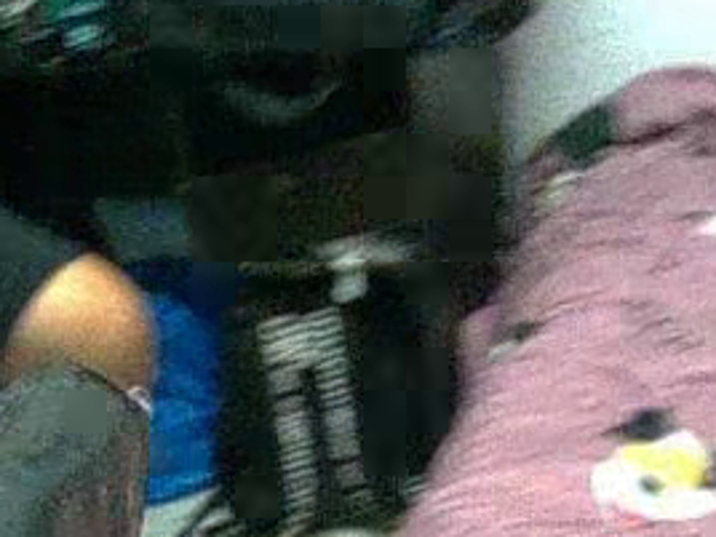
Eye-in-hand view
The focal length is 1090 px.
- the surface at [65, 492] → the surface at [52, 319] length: 85.0 centimetres
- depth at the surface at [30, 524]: 6.8 centimetres
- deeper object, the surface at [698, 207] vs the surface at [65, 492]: The surface at [698, 207]
